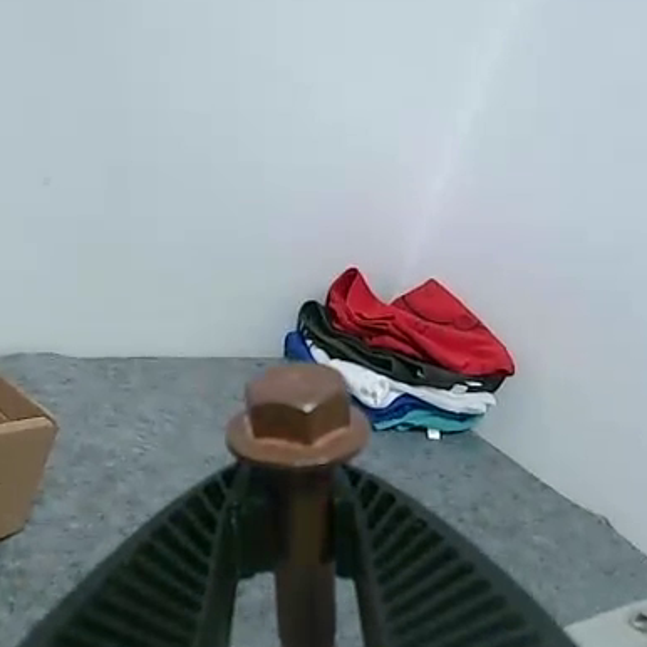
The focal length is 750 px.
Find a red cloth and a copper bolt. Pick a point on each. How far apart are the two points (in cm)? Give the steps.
Red cloth: pixel (429, 326), depth ≈ 75.6 cm
Copper bolt: pixel (305, 441), depth ≈ 11.4 cm
Offset across the image ≈ 10.0 cm
Depth offset = 75.6 − 11.4 = 64.2 cm
Distance = √(offset across the image² + depth offset²) = √(10.0² + 64.2²) = 65.0 cm
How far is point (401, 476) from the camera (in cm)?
61.9
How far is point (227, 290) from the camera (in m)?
0.67
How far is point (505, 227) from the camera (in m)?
0.76
